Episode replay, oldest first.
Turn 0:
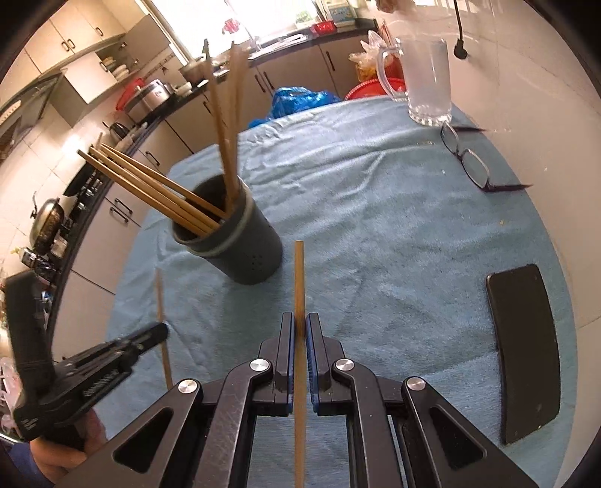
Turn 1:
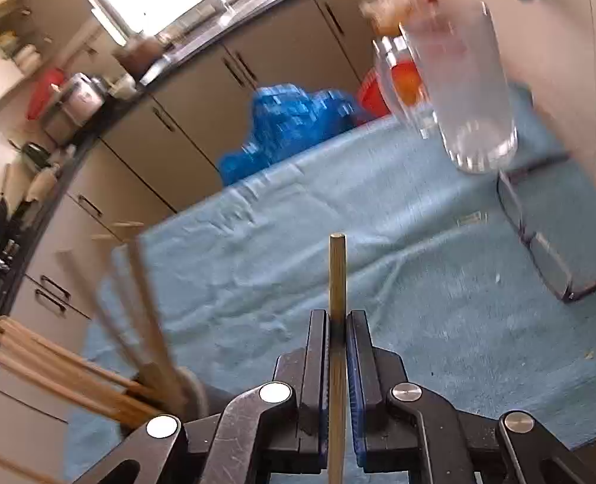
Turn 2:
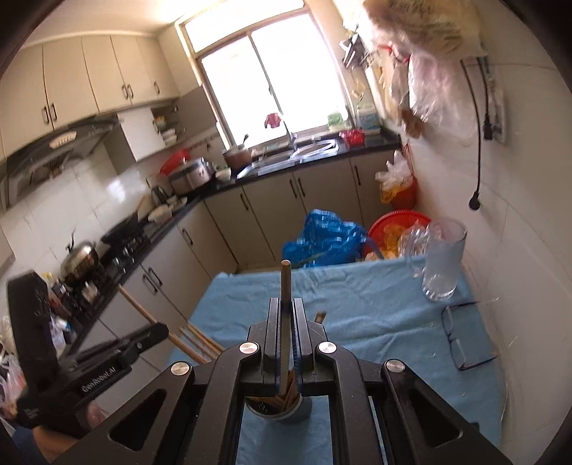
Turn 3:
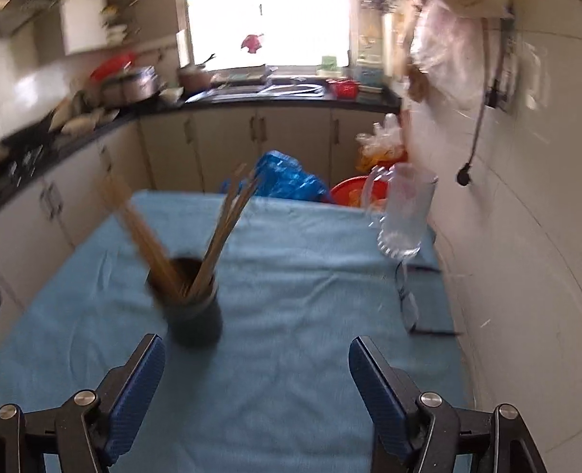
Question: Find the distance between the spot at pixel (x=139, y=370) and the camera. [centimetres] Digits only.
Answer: 8

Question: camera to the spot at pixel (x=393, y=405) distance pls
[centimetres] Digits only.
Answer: 8

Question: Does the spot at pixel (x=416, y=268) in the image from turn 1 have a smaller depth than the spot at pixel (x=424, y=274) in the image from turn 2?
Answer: Yes.

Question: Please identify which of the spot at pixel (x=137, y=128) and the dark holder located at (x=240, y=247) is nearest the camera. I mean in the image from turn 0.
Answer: dark holder located at (x=240, y=247)

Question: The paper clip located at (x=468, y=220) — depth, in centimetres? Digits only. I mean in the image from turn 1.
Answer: 30

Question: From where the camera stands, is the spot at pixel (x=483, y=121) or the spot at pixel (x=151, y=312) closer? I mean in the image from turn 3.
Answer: spot at pixel (x=151, y=312)

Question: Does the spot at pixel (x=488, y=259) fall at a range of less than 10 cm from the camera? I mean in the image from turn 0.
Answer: No.

